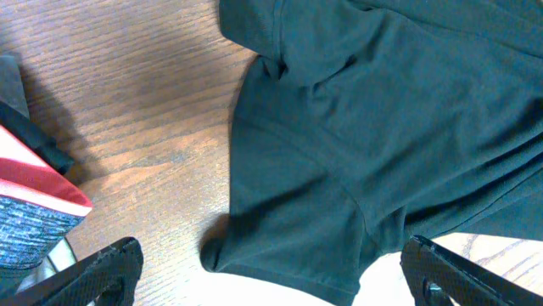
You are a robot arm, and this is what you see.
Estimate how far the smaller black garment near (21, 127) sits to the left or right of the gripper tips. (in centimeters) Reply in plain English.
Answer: Maybe 16.9 centimetres left.
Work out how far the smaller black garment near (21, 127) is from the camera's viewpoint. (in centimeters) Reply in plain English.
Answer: That's 18.4 centimetres.
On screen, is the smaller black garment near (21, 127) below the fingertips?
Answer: No.
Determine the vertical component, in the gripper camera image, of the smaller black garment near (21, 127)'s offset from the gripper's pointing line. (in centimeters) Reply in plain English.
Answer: I'd say 0.7 centimetres up.
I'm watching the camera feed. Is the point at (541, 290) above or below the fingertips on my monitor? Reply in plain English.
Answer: The point at (541, 290) appears below the fingertips in the picture.
